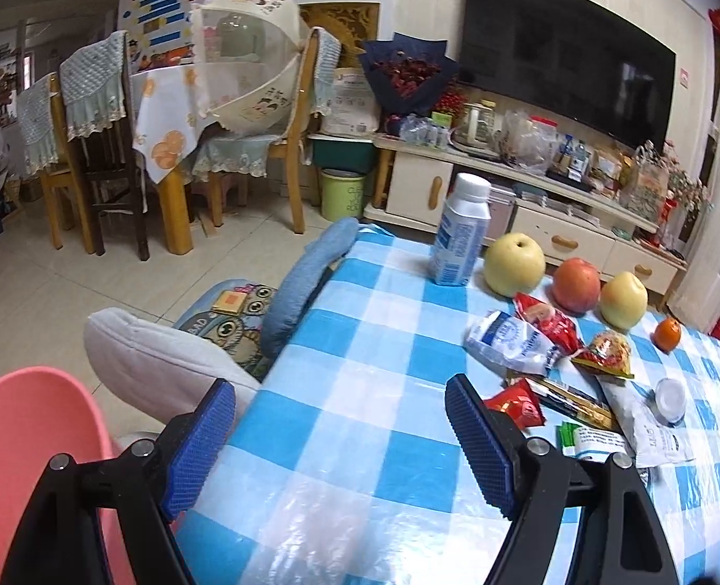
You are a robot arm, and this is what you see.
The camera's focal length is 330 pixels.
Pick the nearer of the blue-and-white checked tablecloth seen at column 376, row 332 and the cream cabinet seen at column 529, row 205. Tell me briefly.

The blue-and-white checked tablecloth, I think.

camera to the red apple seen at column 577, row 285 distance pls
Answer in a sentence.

I'd estimate 14.1 in.

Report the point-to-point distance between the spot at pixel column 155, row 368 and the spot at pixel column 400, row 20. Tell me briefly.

Close to 66.9 in.

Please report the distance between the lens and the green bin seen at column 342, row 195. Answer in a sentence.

That's 58.3 in.

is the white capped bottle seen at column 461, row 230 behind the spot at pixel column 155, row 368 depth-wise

Yes

